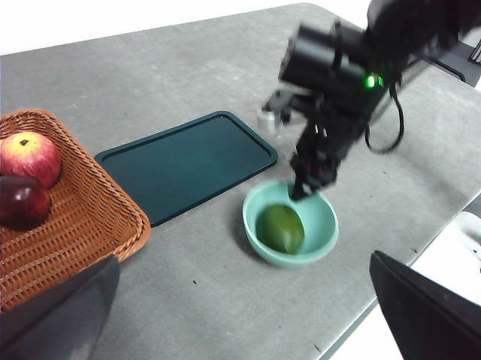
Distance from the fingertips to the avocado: twelve inches.
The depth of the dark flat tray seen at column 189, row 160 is twenty-two inches.
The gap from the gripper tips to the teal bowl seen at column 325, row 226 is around fourteen inches.
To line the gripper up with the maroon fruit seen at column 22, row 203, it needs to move ten inches to the left.
